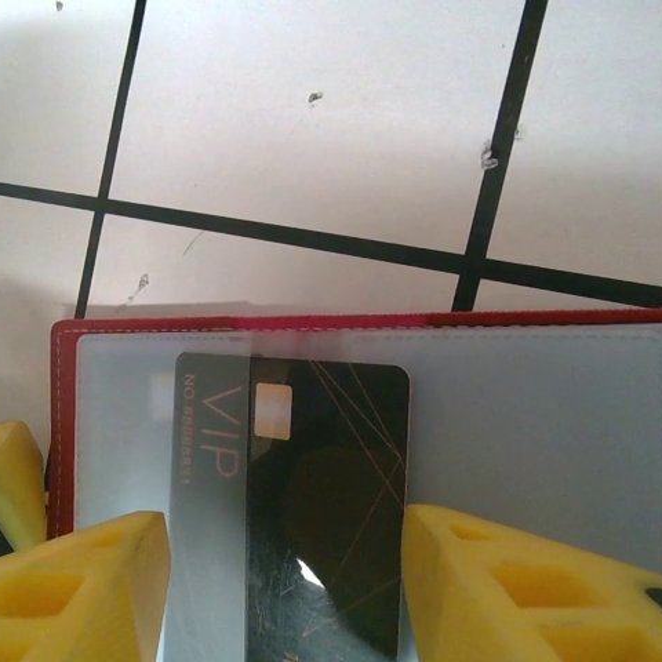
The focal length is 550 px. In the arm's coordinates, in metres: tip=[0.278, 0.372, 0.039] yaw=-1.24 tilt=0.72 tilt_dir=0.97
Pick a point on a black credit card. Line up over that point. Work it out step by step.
Black credit card: at (294, 493)
Spot straight below the gripper: (316, 519)
Error right in the image ≈ -0.005 m
Error up in the image ≈ 0.005 m
Image right, in the arm's axes = (cos(yaw), sin(yaw)) = (cos(-1.24), sin(-1.24)) = (0.325, -0.946)
Image up, in the arm's axes = (-sin(yaw), cos(yaw)) = (0.946, 0.325)
Move = error right × image right + error up × image up = -0.005 × (0.325, -0.946) + 0.005 × (0.946, 0.325) = (0.003, 0.006) m
Goal = tip + move = (0.278, 0.372) + (0.003, 0.006) = (0.281, 0.378) m
Distance to move = √(0.003² + 0.006²) = 0.007 m
Lined up already (within 0.02 m)? 0.007 < 0.02, so yes
